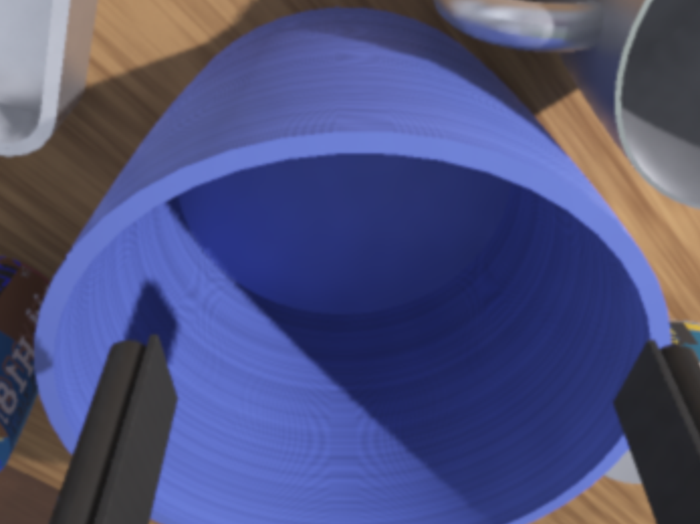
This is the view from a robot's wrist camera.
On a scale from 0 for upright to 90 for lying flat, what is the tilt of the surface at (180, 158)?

approximately 0 degrees

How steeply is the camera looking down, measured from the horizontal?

approximately 52 degrees

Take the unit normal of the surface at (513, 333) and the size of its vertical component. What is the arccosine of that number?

approximately 85 degrees

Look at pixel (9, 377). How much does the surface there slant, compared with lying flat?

approximately 88 degrees

